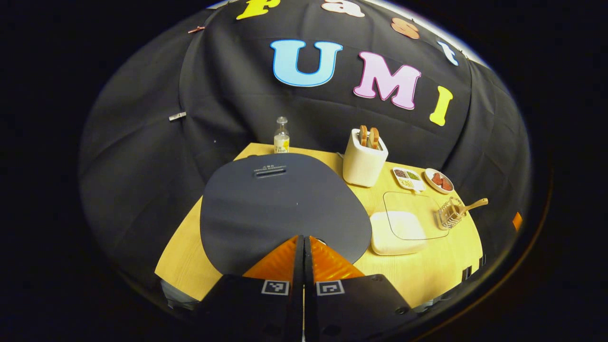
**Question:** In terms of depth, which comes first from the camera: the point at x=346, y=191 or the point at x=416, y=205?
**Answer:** The point at x=346, y=191 is closer to the camera.

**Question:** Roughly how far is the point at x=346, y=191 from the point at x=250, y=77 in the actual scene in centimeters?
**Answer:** approx 71.4 centimeters

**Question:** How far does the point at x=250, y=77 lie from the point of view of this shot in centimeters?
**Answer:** 54.8 centimeters, roughly.

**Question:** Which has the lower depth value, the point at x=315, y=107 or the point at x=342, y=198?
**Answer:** That would be the point at x=342, y=198.

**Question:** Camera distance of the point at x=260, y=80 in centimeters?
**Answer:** Roughly 56.0 centimeters.

